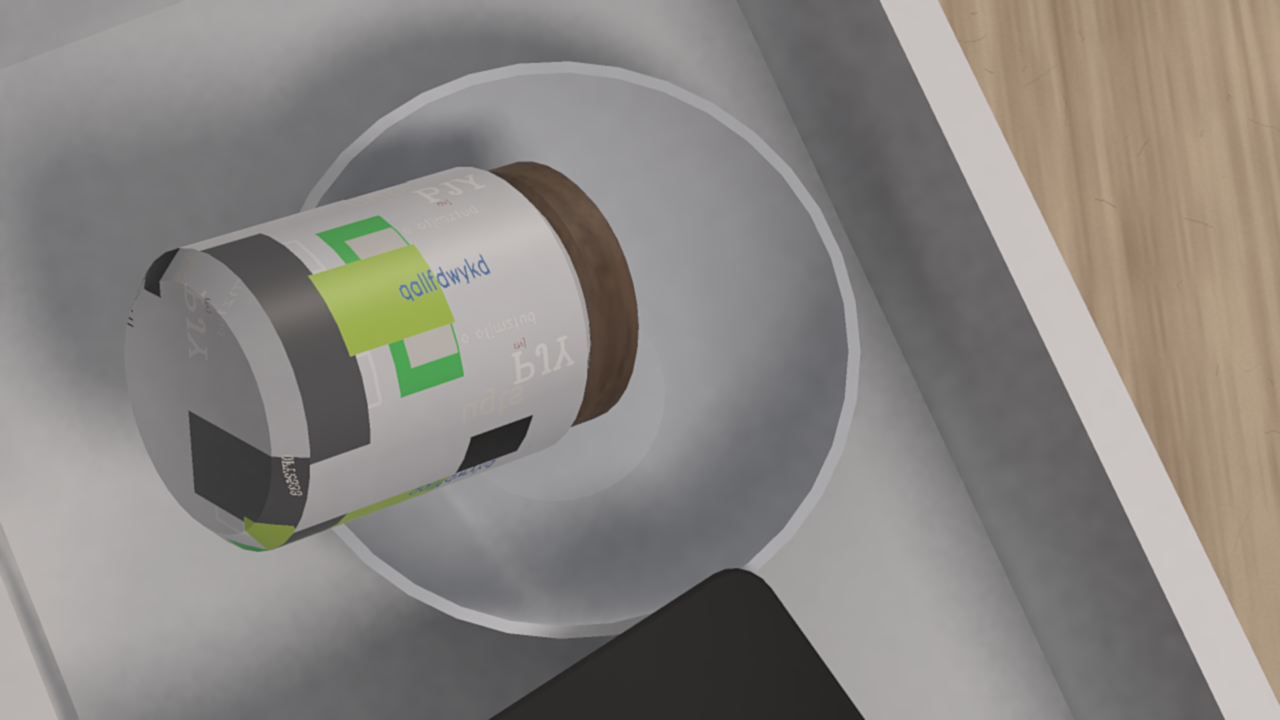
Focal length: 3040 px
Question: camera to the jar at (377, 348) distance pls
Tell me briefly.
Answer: 67.2 cm.

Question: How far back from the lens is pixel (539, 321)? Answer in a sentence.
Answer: I'd estimate 69.9 cm.

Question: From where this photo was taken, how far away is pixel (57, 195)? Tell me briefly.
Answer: Estimated at 80.1 cm.

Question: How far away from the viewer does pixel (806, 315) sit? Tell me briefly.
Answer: Maybe 77.3 cm.

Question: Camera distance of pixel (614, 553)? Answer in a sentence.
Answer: I'd say 77.7 cm.

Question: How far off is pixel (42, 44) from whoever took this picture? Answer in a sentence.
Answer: I'd estimate 80.4 cm.

